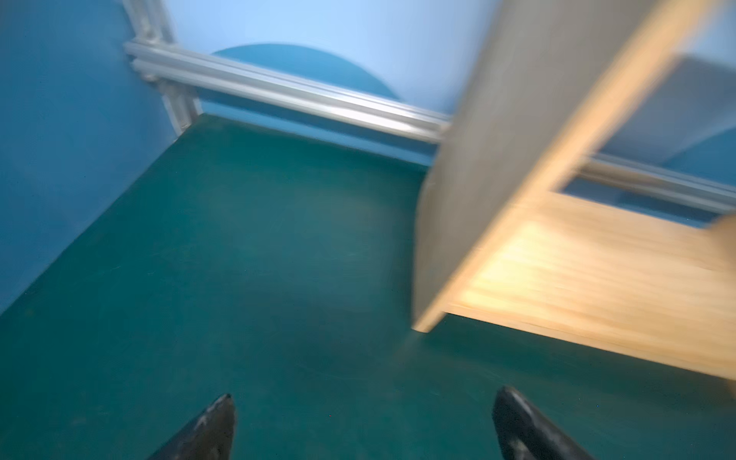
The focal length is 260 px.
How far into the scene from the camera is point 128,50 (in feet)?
1.075

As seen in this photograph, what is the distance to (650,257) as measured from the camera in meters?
0.318

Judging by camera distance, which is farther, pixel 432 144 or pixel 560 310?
pixel 432 144

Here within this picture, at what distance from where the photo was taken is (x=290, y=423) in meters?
0.213

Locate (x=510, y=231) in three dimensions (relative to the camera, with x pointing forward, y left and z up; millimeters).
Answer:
(150, -87, 13)

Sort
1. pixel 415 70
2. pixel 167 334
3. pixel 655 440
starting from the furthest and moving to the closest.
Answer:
pixel 415 70, pixel 655 440, pixel 167 334

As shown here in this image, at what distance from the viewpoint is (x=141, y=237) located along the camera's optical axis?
28.1cm

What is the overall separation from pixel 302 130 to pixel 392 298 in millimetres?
310

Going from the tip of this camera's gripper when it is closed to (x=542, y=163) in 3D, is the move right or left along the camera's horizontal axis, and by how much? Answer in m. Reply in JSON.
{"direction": "right", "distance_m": 0.084}

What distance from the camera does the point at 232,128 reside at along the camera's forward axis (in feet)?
1.361

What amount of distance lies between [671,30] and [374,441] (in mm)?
266

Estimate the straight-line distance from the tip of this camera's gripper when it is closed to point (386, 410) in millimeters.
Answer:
159

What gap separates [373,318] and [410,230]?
136 mm

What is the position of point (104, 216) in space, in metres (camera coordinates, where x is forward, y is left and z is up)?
(0.288, 0.289, 0.041)

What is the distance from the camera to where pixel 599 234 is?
0.325 metres

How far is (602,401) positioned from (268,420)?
338 mm

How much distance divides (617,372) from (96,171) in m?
0.657

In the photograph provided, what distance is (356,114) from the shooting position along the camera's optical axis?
36.5 cm

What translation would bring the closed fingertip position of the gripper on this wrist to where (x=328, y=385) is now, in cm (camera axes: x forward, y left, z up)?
(14.0, 3.0, -5.9)

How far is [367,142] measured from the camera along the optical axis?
0.433 meters

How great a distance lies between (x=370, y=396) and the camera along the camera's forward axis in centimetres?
23.4

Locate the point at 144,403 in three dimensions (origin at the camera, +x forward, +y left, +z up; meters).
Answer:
(0.203, 0.173, -0.109)

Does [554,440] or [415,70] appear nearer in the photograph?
[554,440]

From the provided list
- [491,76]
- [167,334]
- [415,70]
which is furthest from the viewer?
[415,70]

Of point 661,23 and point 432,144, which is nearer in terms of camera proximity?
point 661,23

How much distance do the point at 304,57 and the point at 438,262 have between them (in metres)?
0.336

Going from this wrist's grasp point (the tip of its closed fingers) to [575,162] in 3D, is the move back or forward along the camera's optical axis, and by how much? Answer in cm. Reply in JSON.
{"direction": "forward", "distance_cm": 2.1}
